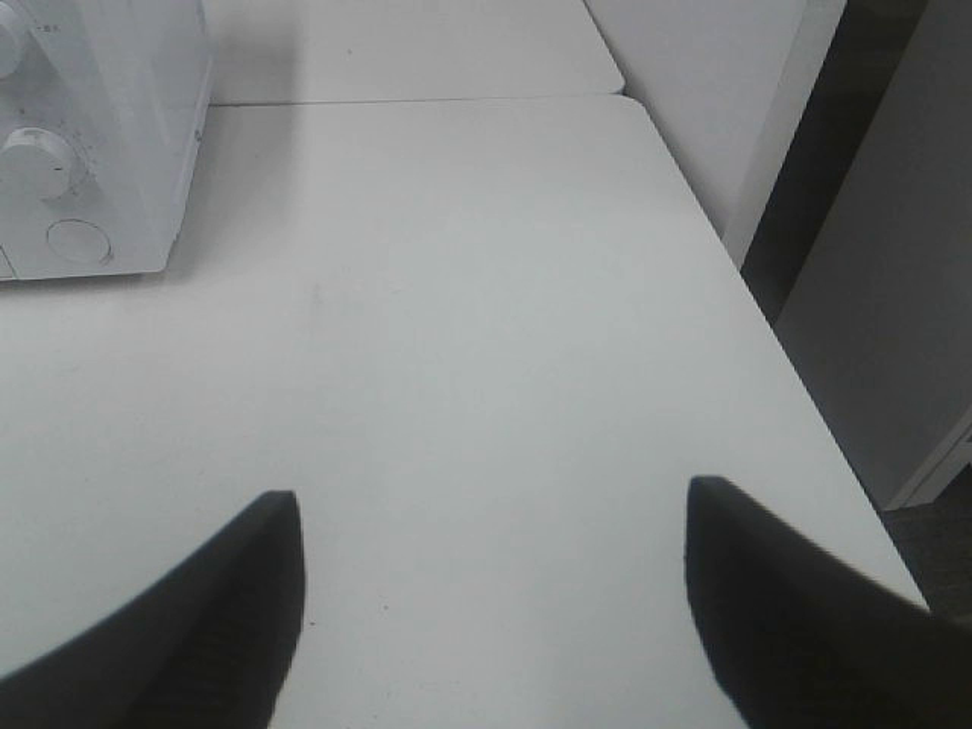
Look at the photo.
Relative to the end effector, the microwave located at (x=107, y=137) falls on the left.
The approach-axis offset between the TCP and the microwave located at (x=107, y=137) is 353 mm.
